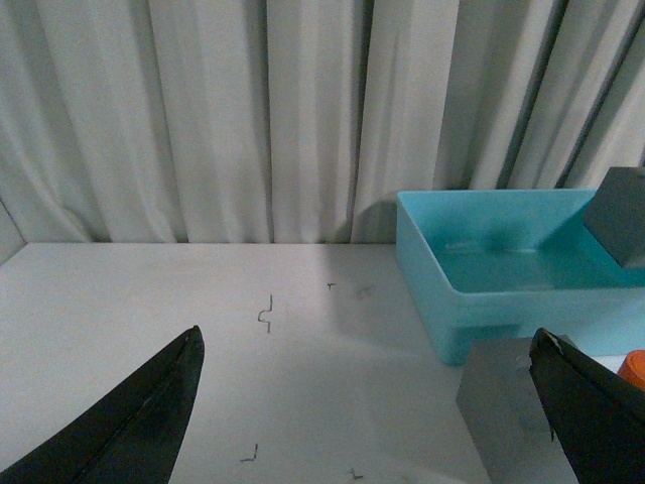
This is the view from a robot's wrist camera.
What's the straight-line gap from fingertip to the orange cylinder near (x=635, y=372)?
About 34.2 cm

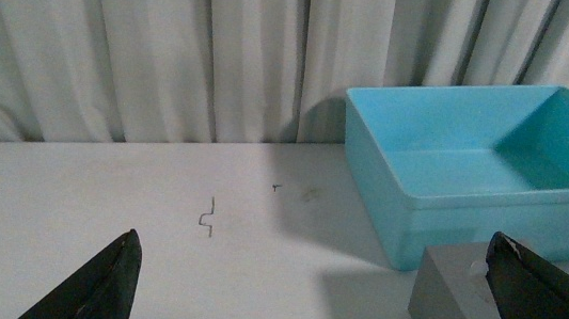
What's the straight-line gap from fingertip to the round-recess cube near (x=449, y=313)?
About 26.5 cm

